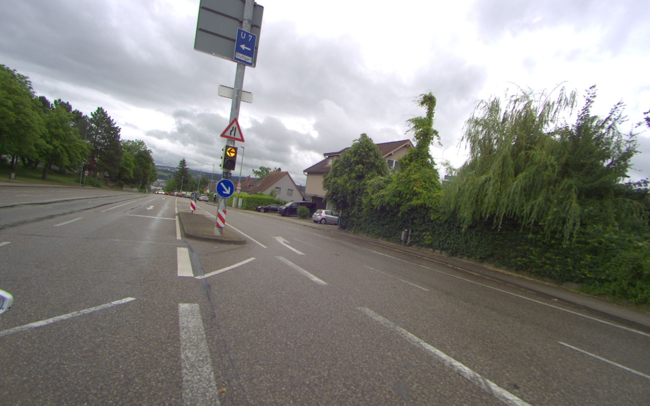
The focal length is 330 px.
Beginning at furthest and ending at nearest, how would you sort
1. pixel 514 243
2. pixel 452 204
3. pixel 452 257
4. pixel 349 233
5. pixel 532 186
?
pixel 349 233 → pixel 452 257 → pixel 452 204 → pixel 514 243 → pixel 532 186

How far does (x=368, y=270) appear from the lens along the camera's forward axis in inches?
390

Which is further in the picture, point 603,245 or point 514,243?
point 514,243

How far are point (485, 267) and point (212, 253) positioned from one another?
1222 centimetres

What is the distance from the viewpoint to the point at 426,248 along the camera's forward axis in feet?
63.5

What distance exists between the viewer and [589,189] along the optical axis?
439 inches

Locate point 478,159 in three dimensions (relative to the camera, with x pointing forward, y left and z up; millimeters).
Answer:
(14020, -6394, 2131)

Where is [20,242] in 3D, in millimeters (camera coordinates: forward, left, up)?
(6909, 6319, -596)

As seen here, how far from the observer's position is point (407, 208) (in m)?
19.8

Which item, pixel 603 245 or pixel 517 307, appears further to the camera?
pixel 603 245

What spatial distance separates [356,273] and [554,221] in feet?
26.0

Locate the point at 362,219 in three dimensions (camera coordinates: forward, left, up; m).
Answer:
(25.15, -2.67, -0.55)

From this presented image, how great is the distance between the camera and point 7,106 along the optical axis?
28.9 metres

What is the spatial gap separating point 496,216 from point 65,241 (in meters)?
15.2

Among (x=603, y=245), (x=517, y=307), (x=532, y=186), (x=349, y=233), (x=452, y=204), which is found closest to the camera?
(x=517, y=307)

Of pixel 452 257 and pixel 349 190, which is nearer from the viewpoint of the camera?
pixel 452 257

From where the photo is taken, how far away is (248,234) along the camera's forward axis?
48.3 ft

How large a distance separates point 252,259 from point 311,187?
37.4m

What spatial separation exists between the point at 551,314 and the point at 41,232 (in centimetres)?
1236

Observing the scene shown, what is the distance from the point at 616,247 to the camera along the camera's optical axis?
410 inches

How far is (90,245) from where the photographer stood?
748 cm

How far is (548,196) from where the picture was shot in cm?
1223

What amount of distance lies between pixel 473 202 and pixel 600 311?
5.96 meters
